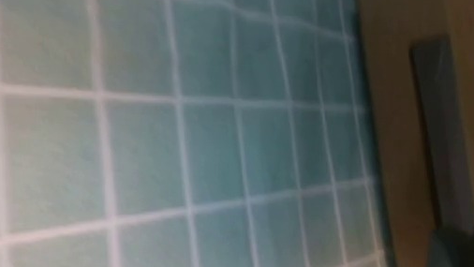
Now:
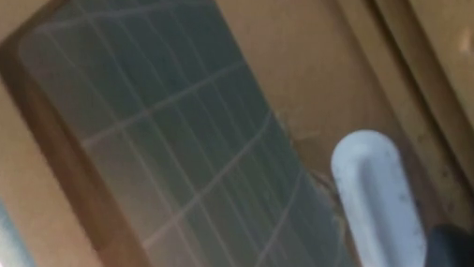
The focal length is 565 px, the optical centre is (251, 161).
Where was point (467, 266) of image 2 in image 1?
on the gripper
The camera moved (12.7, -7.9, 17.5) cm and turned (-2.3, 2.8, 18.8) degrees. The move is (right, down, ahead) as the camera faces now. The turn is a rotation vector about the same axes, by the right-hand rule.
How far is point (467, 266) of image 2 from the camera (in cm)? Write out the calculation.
Same point in image 1: it moves with the camera, so can't triangulate
Depth by eye ≈ 8.5 cm
